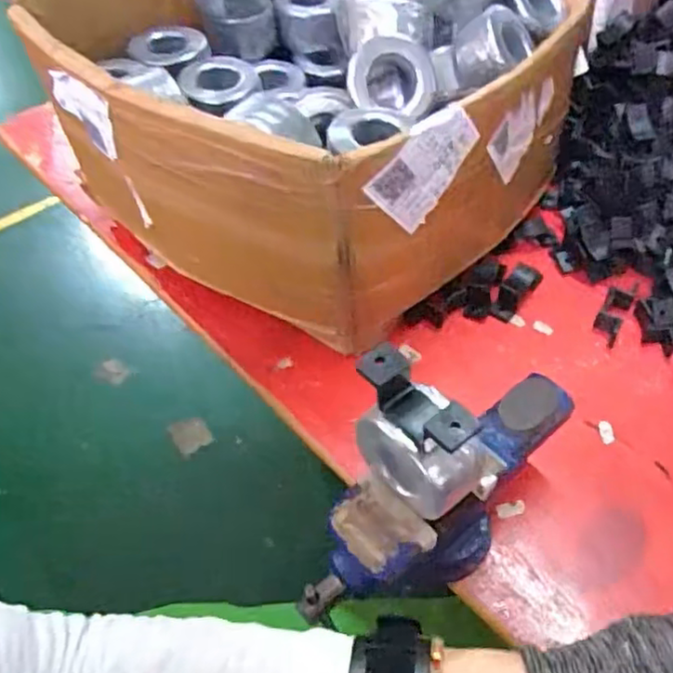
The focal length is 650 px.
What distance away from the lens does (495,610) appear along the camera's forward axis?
379 mm

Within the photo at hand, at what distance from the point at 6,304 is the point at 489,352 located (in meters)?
1.427

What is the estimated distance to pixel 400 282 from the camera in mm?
476

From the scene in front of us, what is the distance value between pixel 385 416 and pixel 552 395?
0.140 metres

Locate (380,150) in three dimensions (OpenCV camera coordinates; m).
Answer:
(0.030, -0.106, 0.392)

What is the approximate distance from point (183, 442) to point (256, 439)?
0.922ft

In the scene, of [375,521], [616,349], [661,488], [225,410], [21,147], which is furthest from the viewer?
[225,410]

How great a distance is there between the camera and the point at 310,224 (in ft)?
1.422

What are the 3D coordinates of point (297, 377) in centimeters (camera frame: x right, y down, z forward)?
(-2.5, 3.5, 51.3)

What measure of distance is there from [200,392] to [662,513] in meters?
1.339

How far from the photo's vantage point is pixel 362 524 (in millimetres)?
330

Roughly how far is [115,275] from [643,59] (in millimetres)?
1379

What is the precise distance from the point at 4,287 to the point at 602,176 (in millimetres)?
1472

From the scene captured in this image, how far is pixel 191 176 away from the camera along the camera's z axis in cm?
46.2

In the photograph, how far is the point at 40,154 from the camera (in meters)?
0.703

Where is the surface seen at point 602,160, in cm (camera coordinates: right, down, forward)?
(24.1, -15.6, 56.5)

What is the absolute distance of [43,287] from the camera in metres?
1.669

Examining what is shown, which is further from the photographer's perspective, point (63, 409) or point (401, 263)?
point (63, 409)

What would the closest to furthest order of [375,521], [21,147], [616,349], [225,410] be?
[375,521]
[616,349]
[21,147]
[225,410]

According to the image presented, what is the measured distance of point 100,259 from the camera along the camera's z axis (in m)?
1.718

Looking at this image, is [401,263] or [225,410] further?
[225,410]

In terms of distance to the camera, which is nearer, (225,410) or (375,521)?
(375,521)

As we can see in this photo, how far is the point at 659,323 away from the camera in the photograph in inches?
19.50
